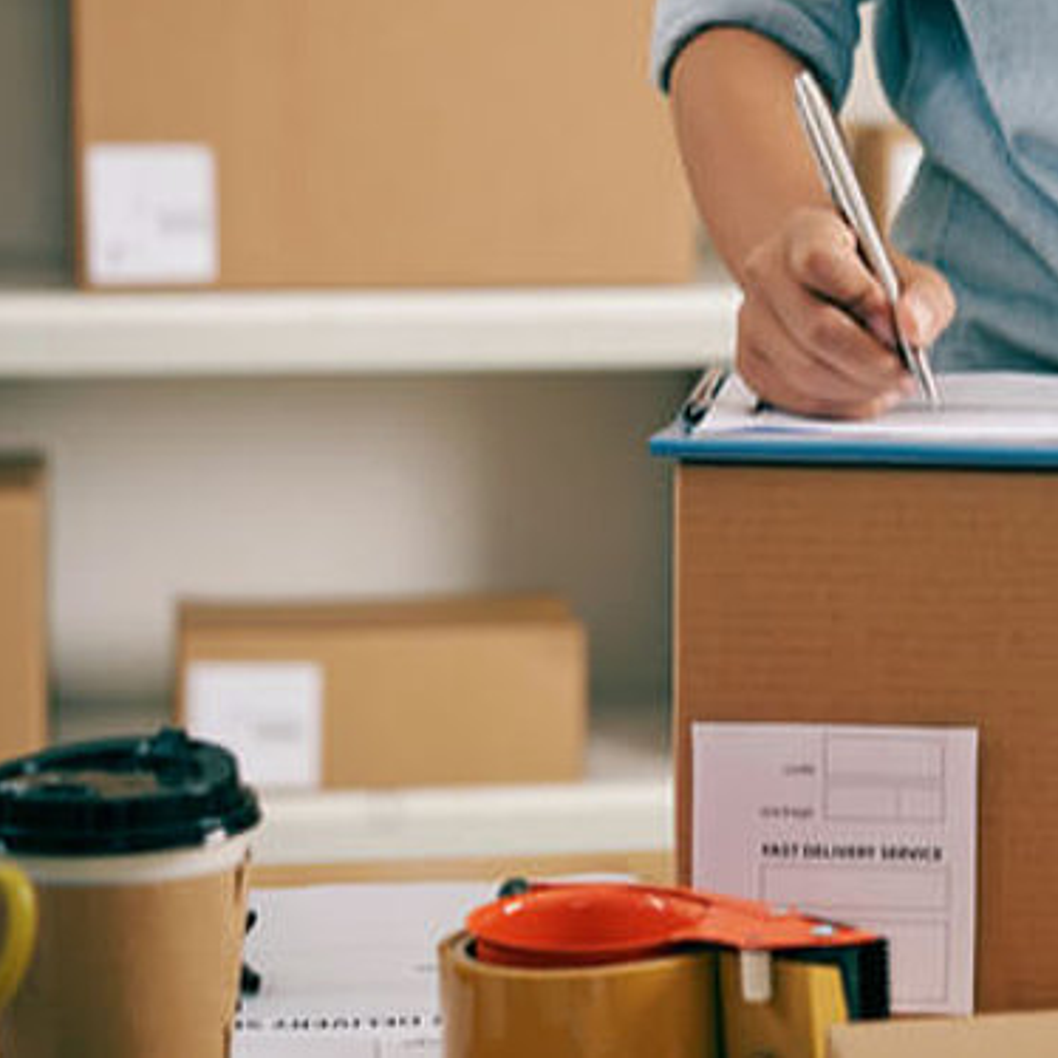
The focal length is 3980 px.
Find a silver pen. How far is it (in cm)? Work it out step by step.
Pixel: (858, 216)
Endpoints: (799, 74), (932, 405)
Size in the image = sqrt((932 - 799)^2 + (405 - 74)^2) = 357 px
Physical size: about 12.8 cm
Distance from the camera = focal length * physical size / size in the image = 3980 * 12.8 / 357 = 142.7 cm
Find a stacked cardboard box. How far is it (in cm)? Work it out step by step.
Pixel: (371, 77)
Endpoints: (77, 55), (660, 106)
Size in the image = sqrt((660 - 77)^2 + (106 - 55)^2) = 585 px
Physical size: about 40.0 cm
Distance from the camera = focal length * physical size / size in the image = 3980 * 40.0 / 585 = 272.1 cm
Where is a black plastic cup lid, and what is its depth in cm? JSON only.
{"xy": [111, 799], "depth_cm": 124.2}
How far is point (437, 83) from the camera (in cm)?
272.9
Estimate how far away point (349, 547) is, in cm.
310.6
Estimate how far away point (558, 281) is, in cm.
278.3
